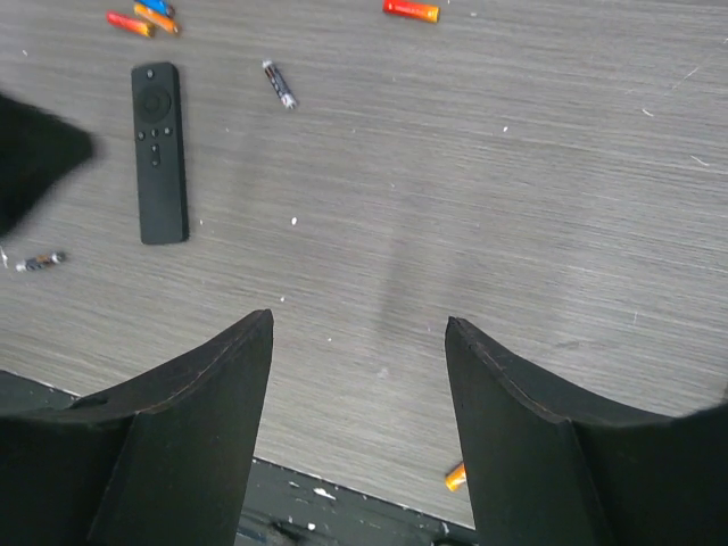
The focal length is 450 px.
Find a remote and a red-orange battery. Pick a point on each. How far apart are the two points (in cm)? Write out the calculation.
Remote: pixel (155, 82), depth ≈ 36.6 cm
Red-orange battery: pixel (122, 22), depth ≈ 37.4 cm
Offset across the image ≈ 6.4 cm
Depth offset = 37.4 - 36.6 = 0.8 cm
Total distance = √(offset across the image² + depth offset²) = √(6.4² + 0.8²) = 6.4 cm
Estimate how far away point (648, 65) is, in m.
0.307
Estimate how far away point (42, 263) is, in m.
0.384
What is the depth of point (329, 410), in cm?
34.3
